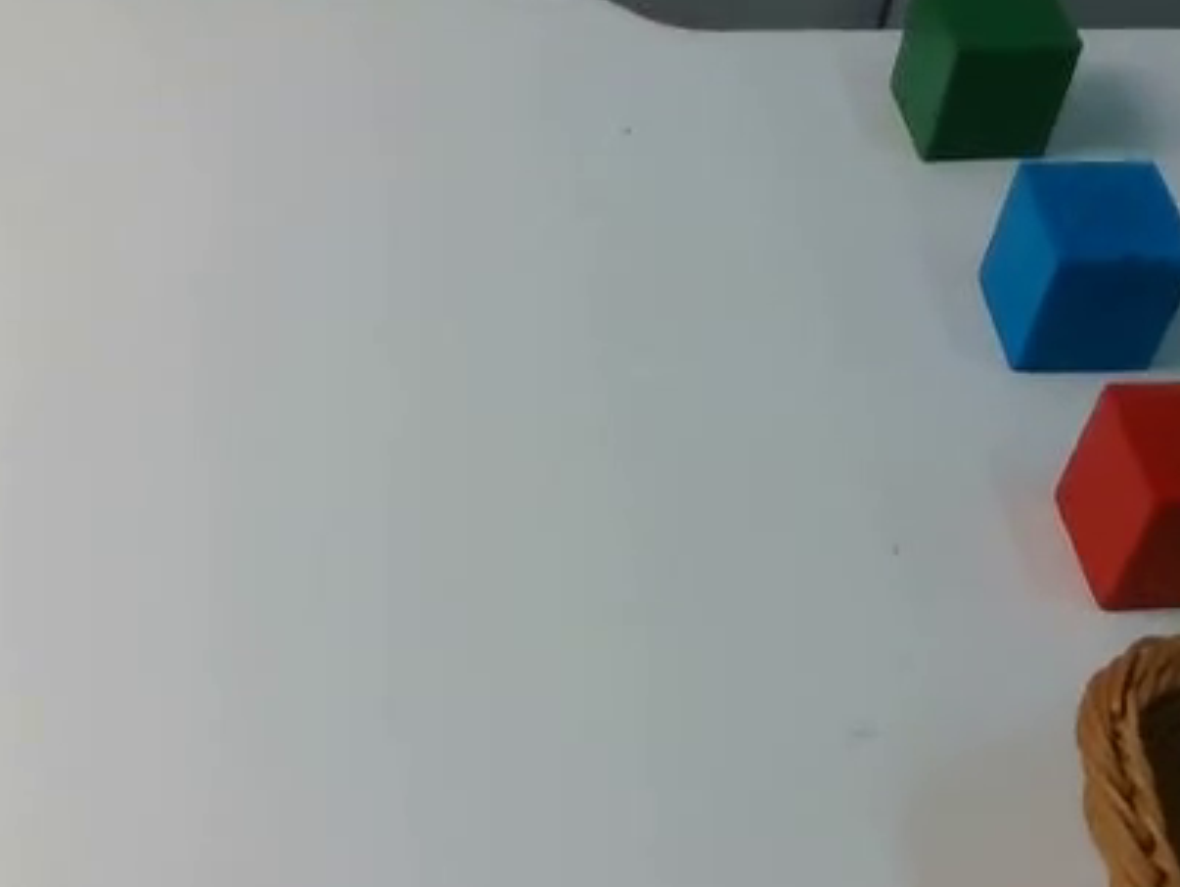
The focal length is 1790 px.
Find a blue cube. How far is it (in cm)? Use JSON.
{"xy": [1087, 259], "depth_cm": 58.7}
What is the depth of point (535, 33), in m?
0.719
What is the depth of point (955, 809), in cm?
51.0
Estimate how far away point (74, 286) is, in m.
0.605
